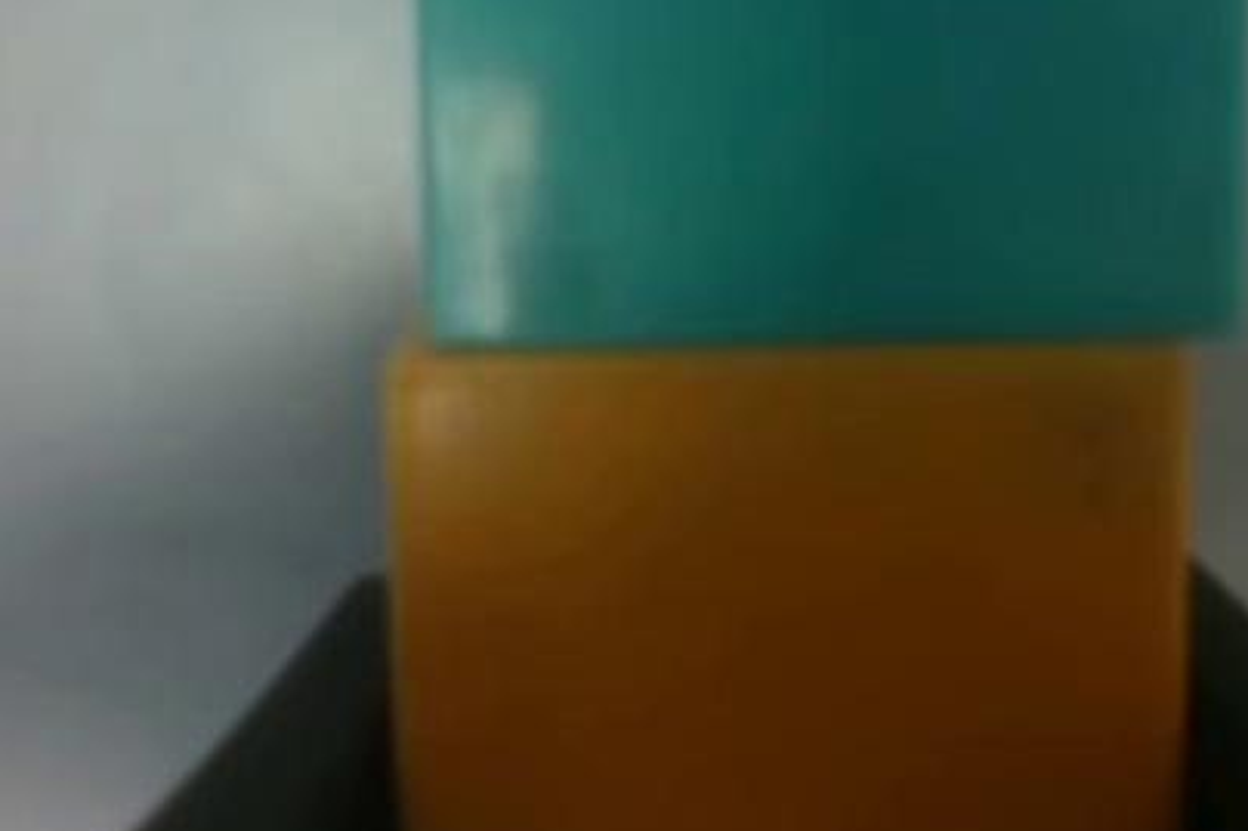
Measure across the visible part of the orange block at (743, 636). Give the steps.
Actual size ≈ 4.1 cm
Edges: (396, 636), (1181, 636)
Apparent size = 1181 - 396 = 785 px
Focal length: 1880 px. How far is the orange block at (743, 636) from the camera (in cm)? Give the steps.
Depth = focal length * actual size / apparent size = 1880 * 4.1 / 785 = 9.8 cm
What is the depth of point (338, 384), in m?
0.13
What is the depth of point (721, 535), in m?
0.10
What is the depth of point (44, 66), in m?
0.13
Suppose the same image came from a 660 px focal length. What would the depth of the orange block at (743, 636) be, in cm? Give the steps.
Depth = focal length * actual size / apparent size = 660 * 4.1 / 785 = 3.4 cm
